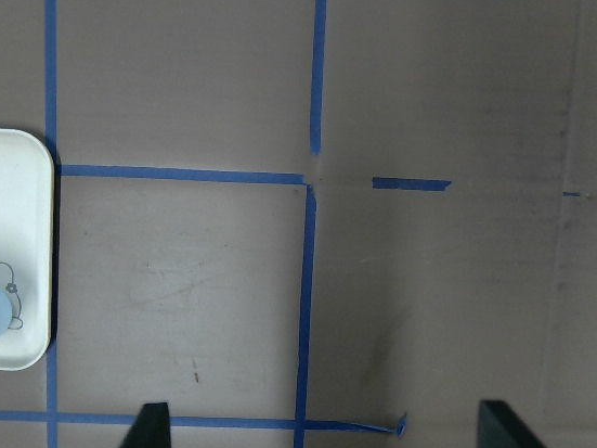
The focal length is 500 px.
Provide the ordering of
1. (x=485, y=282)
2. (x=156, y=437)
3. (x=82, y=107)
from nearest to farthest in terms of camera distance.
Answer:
(x=156, y=437)
(x=82, y=107)
(x=485, y=282)

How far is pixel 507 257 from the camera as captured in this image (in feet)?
1.587

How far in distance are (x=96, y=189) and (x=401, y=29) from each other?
0.314m

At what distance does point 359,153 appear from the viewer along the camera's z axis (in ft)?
1.532

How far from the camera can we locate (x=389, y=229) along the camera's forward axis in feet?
1.561

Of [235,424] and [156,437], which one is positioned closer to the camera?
[156,437]

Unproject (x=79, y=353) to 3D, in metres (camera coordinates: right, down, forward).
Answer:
(-0.209, 0.123, 0.476)

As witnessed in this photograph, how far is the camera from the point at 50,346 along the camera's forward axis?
47.3 cm

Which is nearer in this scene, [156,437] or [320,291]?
[156,437]

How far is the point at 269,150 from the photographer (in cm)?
46.3

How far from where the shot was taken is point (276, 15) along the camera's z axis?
0.450m

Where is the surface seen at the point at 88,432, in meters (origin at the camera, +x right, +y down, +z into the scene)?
(-0.205, 0.203, 0.484)

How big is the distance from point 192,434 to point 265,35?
38.5 centimetres

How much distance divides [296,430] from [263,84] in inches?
13.13

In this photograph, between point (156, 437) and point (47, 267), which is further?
point (47, 267)

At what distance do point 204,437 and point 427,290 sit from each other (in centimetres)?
26.1

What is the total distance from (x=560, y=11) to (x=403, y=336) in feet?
1.098

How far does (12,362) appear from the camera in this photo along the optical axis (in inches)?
18.43

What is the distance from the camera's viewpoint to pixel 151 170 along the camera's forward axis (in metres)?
0.460

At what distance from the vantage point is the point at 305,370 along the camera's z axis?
487 mm

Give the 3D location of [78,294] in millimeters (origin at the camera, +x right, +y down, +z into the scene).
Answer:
(-208, 67, 469)

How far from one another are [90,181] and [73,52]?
11.6 cm

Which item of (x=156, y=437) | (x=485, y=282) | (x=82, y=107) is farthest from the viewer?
(x=485, y=282)
